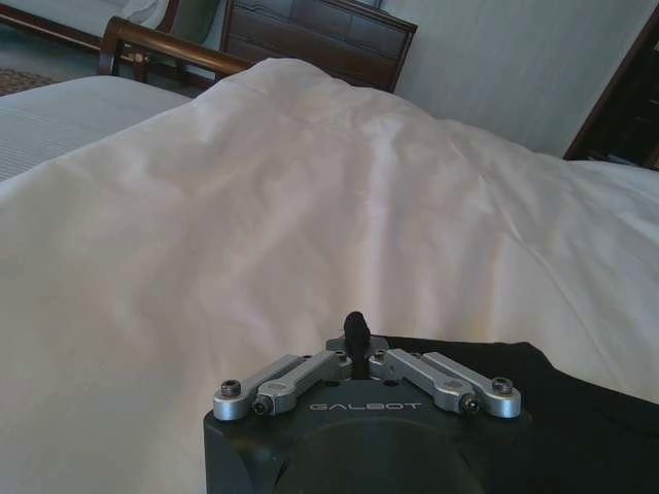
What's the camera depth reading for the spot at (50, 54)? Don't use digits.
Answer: two hundred sixty-eight centimetres
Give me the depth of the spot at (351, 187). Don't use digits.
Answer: forty-seven centimetres
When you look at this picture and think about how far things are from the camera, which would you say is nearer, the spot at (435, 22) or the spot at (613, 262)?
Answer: the spot at (613, 262)
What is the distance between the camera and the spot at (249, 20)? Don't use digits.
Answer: two hundred fifty centimetres
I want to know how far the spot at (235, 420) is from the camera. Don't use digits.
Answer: thirteen centimetres
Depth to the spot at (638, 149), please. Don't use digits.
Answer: three hundred four centimetres
